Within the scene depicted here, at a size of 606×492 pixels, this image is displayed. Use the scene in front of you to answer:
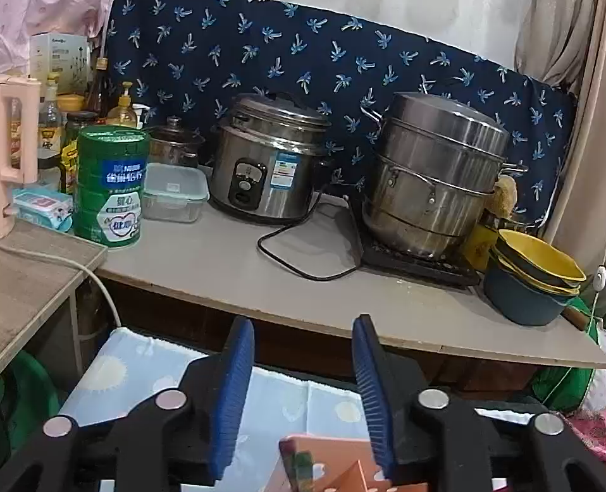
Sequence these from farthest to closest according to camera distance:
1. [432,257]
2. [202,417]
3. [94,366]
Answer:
[432,257]
[94,366]
[202,417]

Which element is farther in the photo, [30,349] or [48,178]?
[48,178]

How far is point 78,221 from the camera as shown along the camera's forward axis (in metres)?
0.575

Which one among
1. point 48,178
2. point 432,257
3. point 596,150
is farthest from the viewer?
point 596,150

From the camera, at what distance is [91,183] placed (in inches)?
21.40

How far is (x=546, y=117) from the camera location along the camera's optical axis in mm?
956

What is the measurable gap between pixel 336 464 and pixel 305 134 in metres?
0.683

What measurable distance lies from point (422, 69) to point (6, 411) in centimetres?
122.8

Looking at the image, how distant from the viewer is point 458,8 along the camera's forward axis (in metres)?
0.979

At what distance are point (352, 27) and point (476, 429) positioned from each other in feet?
3.462

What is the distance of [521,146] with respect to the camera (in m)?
0.988

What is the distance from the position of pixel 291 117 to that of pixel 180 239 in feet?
1.105

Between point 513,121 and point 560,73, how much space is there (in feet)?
0.829

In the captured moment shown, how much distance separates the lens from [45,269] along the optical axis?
45.3 cm

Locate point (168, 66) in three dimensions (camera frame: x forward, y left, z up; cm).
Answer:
(98.3, 38.7, 51.2)

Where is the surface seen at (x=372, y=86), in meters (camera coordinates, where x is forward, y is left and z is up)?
(0.982, -0.189, 0.431)

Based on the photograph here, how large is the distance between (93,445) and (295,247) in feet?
2.409

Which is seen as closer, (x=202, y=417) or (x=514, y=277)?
(x=202, y=417)

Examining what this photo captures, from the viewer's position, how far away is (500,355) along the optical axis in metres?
0.622

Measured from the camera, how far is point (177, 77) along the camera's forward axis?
3.282ft

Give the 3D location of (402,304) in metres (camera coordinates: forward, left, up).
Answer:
(0.700, -0.184, -0.109)

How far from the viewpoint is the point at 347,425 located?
1.412ft

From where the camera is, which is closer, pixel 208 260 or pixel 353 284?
pixel 208 260
